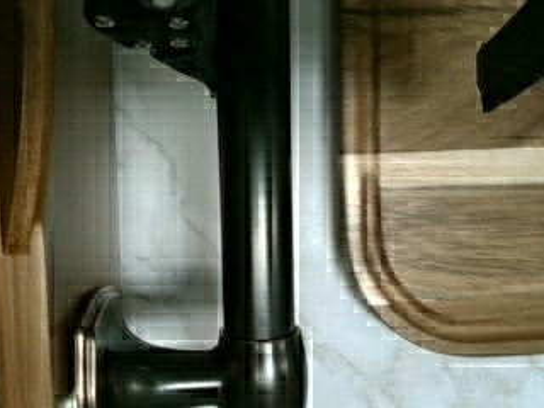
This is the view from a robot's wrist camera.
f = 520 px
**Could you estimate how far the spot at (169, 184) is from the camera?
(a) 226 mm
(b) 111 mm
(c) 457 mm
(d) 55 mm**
(a) 226 mm

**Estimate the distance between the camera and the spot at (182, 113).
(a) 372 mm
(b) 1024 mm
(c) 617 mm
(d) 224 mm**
(d) 224 mm

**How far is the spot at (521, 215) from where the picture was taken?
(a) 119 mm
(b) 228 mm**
(b) 228 mm

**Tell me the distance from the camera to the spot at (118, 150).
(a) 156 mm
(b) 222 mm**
(b) 222 mm

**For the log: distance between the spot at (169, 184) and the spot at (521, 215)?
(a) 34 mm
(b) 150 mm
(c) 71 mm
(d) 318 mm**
(b) 150 mm

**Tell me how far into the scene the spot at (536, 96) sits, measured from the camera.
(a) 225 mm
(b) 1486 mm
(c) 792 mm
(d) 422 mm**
(a) 225 mm

